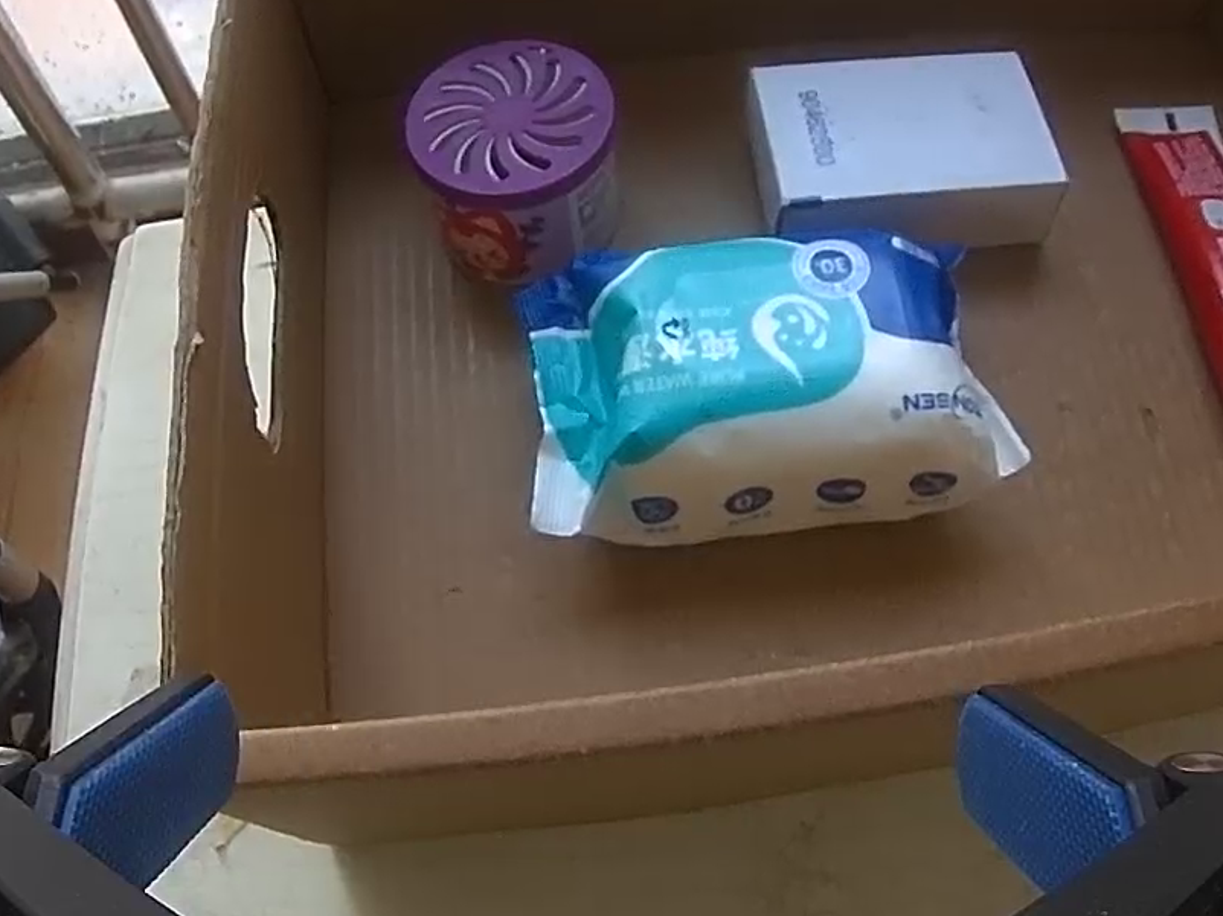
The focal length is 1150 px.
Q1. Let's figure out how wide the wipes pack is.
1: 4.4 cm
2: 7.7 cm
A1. 2

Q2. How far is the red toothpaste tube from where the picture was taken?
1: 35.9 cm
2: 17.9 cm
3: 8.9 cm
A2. 1

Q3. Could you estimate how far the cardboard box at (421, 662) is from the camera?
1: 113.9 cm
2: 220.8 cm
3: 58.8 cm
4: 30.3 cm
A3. 4

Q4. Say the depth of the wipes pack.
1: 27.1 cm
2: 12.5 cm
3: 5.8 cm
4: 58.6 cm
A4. 1

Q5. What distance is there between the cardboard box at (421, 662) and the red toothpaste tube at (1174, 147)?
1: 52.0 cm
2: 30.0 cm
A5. 2

